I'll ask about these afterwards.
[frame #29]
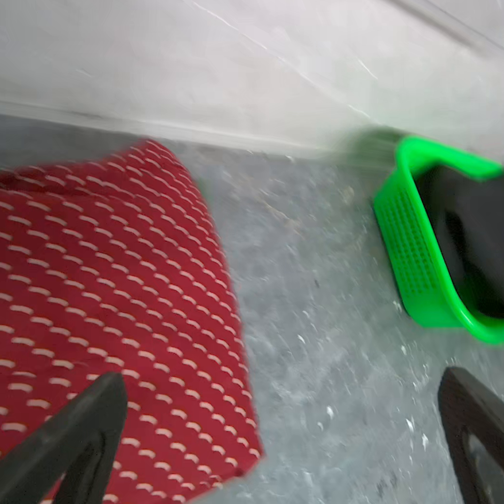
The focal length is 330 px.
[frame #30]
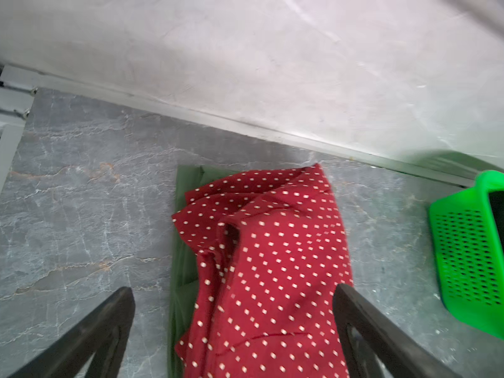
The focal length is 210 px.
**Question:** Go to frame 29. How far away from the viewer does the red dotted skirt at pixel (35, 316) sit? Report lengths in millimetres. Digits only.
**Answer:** 185

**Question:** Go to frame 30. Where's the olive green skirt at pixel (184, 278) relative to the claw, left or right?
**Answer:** left

